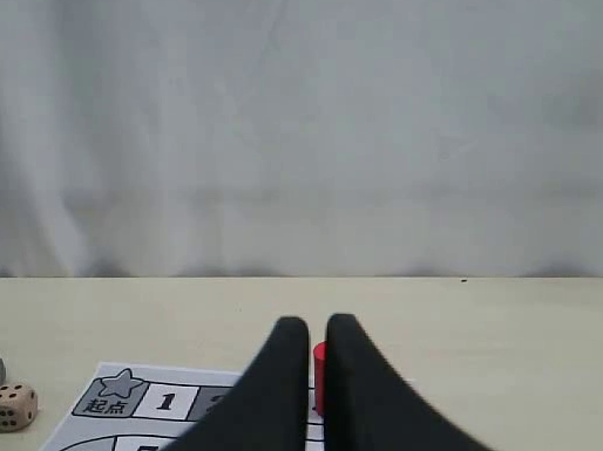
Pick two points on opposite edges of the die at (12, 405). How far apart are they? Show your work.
Actual span ≈ 3.8 cm
Opposite edges: (12, 383), (12, 431)
Span in the image = 431 - 383 = 48 px
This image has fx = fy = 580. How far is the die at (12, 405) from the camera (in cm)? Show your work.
Depth = focal length * actual span / span in the image = 580 * 3.8 / 48 = 45.9 cm
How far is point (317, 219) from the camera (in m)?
0.711
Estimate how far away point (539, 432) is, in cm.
45.1
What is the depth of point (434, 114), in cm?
65.5
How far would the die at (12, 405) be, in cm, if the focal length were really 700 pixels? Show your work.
Depth = focal length * actual span / span in the image = 700 * 3.8 / 48 = 55.4 cm
